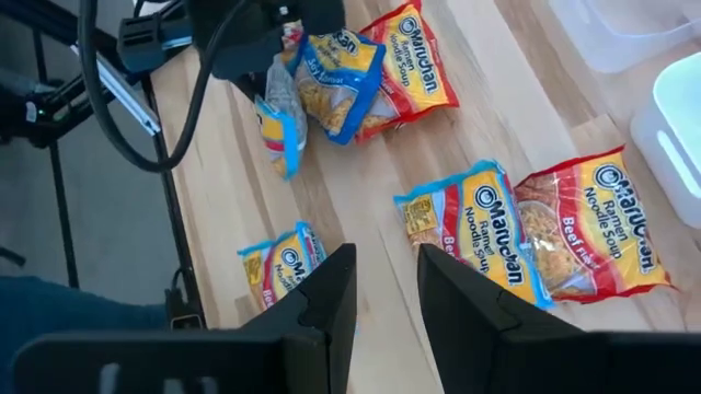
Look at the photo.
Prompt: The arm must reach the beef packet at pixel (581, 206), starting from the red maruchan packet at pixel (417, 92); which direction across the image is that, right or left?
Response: Right.

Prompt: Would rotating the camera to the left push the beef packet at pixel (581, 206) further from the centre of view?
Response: Yes.

